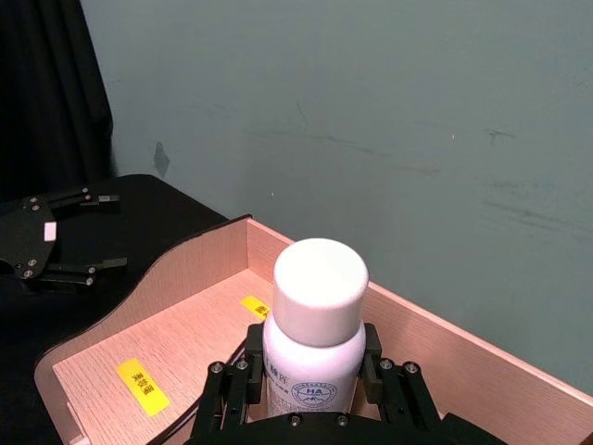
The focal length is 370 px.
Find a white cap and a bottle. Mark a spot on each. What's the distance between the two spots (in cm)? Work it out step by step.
White cap: at (320, 275), depth ≈ 12.5 cm
Bottle: at (313, 328), depth ≈ 12.2 cm
Gap in the image plane ≈ 1.8 cm
Depth gap = 12.5 − 12.2 = 0.3 cm
Total distance = √(gap in the image plane² + depth gap²) = √(1.8² + 0.3²) = 1.8 cm
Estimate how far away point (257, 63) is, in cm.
46.9
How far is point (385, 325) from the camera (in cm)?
25.1
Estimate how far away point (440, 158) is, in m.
0.341
